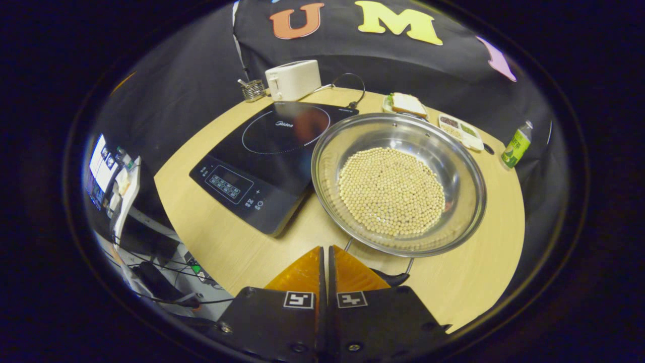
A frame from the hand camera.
How far are the cooktop at [267, 161] and the surface at [403, 101] from each other?
Answer: ~45.7 centimeters
For this image, determine the depth of the cooktop at [267, 161].
Answer: Maybe 25.0 centimeters.
How far does the surface at [331, 127] lie from the point of view of this shot?
Answer: I'd say 25.9 centimeters.
Determine whether the surface at [196, 220] is positioned at a distance of less than 40 centimeters from the camera.
Answer: Yep.
